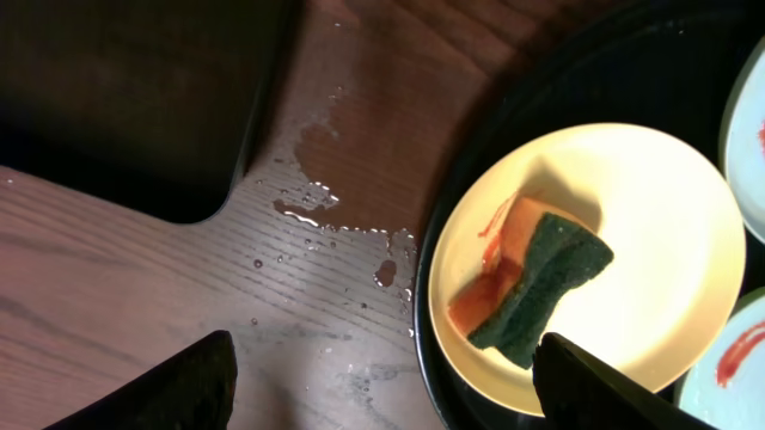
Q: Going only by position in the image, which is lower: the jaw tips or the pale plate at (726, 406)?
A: the pale plate at (726, 406)
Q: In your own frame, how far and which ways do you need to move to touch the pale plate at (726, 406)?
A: right by 0.236 m, down by 0.164 m and forward by 0.111 m
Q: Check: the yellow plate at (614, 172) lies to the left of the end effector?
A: no
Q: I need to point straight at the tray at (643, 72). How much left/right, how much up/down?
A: right by 0.142 m and up by 0.050 m
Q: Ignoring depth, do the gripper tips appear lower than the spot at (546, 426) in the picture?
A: no
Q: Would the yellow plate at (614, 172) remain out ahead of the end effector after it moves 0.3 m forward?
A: no
